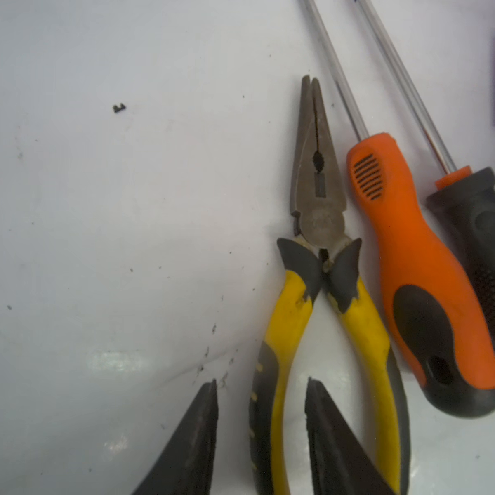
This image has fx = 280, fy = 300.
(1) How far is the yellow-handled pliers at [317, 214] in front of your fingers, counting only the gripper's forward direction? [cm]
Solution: Roughly 4.0 cm.
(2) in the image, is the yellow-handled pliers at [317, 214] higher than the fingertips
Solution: Yes.
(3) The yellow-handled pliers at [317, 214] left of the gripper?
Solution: no
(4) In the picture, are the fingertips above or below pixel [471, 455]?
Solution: Above.
